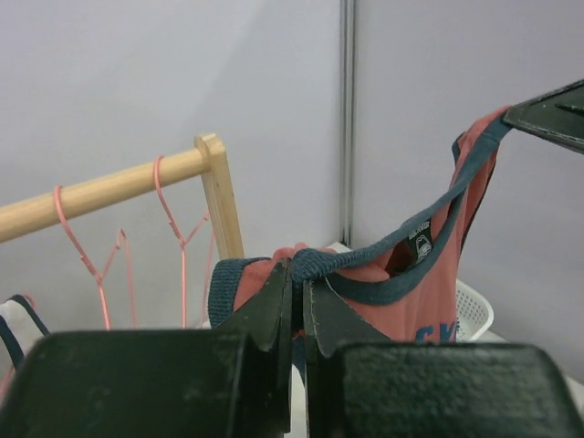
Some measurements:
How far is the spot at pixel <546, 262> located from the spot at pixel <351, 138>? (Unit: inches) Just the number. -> 21.3
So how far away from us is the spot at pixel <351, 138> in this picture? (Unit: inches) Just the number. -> 38.5
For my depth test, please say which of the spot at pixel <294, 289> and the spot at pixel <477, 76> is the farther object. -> spot at pixel <477, 76>
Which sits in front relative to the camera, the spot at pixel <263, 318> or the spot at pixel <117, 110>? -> spot at pixel <263, 318>
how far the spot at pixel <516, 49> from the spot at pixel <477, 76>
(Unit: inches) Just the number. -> 3.0
